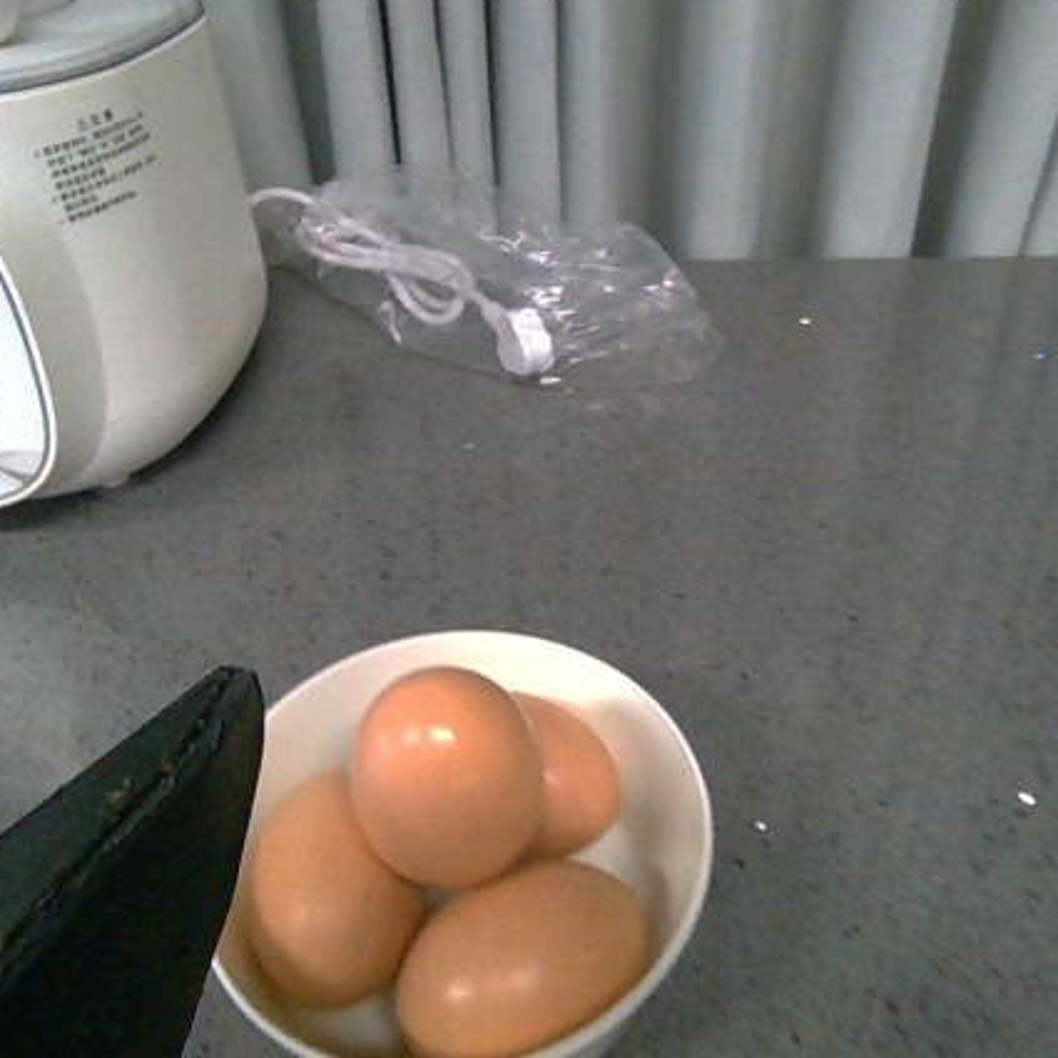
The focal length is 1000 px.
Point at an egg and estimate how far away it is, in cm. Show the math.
Position in the image: (337, 919)
Edge pixels: (269, 821), (384, 987)
Size in the image = sqrt((384 - 269)^2 + (987 - 821)^2) = 202 px
Physical size ≈ 4.6 cm
Distance = focal length * physical size / size in the image = 1000 * 4.6 / 202 = 22.8 cm
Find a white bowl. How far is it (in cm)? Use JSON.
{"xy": [655, 847], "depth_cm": 24.1}
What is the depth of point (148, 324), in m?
0.370
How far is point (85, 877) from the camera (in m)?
0.070
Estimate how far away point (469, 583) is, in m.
0.365
